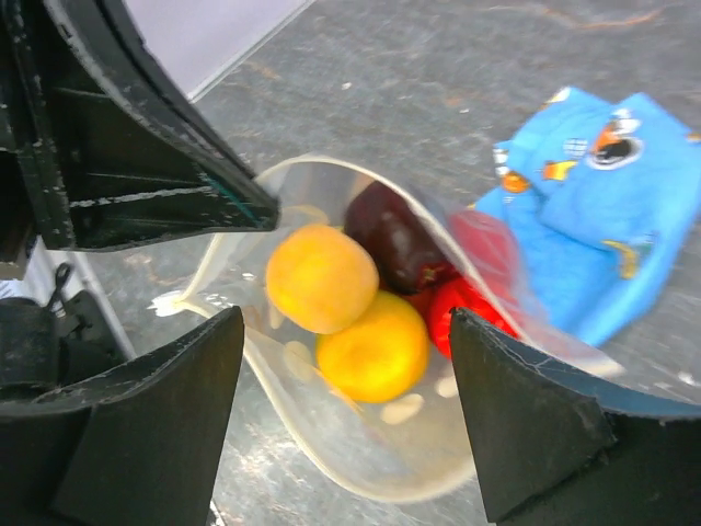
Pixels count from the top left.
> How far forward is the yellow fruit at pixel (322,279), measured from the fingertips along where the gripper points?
2.4 inches
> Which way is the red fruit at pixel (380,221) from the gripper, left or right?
right
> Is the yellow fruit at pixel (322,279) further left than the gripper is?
yes
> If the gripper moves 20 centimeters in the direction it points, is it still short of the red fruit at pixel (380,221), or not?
no
